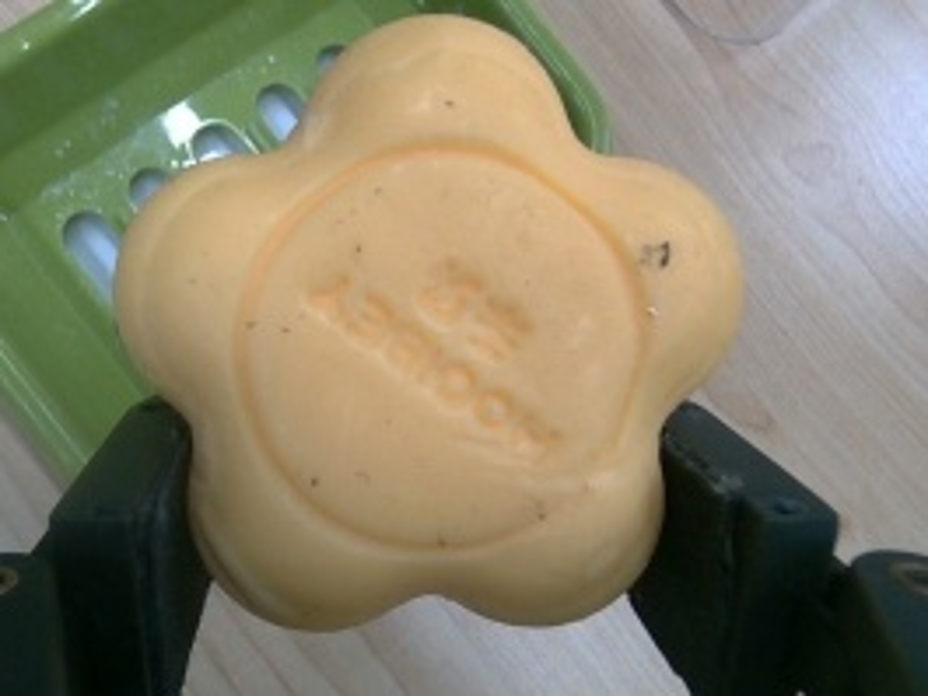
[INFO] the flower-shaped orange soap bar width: 6 centimetres.
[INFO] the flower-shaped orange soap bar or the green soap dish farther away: The green soap dish.
